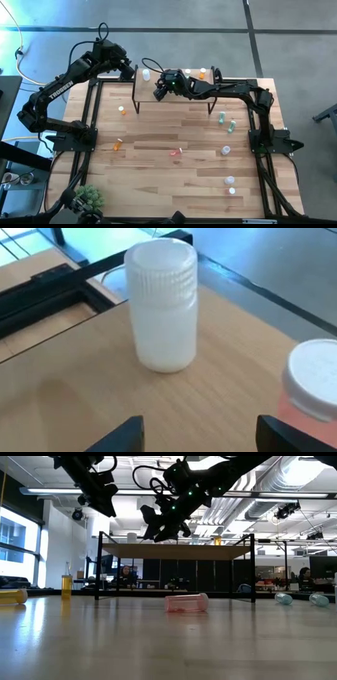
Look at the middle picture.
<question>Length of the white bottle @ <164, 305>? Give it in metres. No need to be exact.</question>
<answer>about 0.07 metres</answer>
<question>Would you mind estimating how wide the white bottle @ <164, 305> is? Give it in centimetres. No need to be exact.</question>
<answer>about 3 centimetres</answer>
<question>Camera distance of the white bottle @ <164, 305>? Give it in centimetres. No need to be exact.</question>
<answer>about 14 centimetres</answer>
